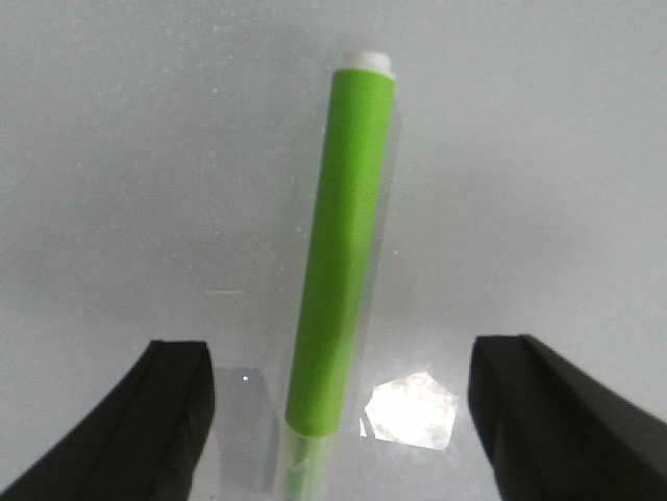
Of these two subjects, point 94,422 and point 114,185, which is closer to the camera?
point 94,422

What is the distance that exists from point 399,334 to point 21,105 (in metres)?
0.12

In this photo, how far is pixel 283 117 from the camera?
0.14 m

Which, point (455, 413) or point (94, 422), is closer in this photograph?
point (94, 422)

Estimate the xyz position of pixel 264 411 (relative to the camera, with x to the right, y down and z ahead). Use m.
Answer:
(-0.018, 0.048, 0.144)

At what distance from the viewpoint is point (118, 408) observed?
85 millimetres

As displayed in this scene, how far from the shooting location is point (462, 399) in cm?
14.3

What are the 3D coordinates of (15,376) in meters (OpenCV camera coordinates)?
(-0.087, 0.038, 0.144)

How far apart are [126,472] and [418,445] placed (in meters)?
0.09

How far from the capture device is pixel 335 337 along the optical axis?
12.5cm

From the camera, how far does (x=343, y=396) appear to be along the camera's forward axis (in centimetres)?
13.3

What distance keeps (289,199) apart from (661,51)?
0.337 feet

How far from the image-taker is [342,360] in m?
0.13

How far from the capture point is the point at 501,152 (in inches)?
5.33

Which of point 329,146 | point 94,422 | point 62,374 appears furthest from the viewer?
point 62,374

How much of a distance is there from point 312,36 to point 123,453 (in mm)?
104

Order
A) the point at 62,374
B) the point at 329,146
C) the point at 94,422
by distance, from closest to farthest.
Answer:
1. the point at 94,422
2. the point at 329,146
3. the point at 62,374

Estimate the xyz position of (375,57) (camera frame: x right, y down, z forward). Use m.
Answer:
(0.012, -0.046, 0.131)

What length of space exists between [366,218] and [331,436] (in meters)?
0.06

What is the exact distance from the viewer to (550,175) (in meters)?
0.14

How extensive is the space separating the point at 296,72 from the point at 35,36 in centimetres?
6.7

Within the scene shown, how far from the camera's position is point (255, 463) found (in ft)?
0.48

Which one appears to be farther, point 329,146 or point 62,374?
point 62,374
